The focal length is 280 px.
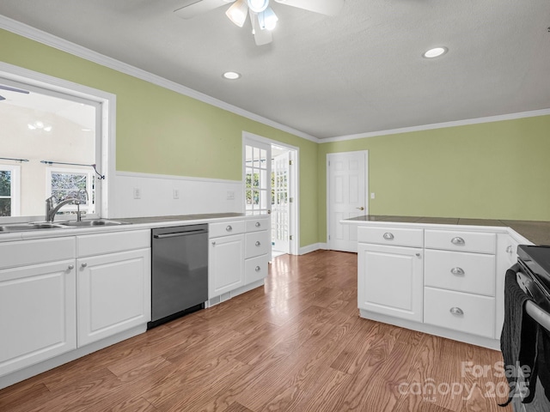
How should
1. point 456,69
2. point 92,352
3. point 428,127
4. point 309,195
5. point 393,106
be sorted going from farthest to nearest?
point 309,195, point 428,127, point 393,106, point 456,69, point 92,352

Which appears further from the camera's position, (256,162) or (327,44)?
(256,162)

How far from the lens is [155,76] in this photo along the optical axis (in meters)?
2.89

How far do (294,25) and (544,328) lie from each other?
218cm

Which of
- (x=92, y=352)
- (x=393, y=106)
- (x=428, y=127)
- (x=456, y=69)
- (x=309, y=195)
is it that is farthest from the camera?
(x=309, y=195)

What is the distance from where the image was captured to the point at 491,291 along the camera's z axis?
196 cm

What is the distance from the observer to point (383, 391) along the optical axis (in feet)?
5.21

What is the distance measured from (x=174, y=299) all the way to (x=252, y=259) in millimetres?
1054

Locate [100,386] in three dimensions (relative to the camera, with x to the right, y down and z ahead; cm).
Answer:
(-101, 105, 162)

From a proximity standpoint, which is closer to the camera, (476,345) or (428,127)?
(476,345)

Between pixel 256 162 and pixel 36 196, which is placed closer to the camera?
pixel 36 196

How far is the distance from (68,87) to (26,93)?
11.3 inches

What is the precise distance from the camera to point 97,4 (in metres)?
1.83

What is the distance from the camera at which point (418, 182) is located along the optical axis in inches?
191

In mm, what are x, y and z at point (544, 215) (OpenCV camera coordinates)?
(3831, 141, 3984)

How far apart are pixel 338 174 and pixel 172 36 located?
4151 millimetres

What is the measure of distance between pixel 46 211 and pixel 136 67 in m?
1.55

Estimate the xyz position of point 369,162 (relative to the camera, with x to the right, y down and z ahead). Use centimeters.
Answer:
(179, -83, 533)

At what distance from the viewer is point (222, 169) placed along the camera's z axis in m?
3.72

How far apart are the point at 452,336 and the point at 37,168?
3535mm

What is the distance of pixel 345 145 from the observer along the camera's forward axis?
5.60 m

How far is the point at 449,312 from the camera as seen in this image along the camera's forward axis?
212cm

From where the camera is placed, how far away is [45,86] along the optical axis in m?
2.23
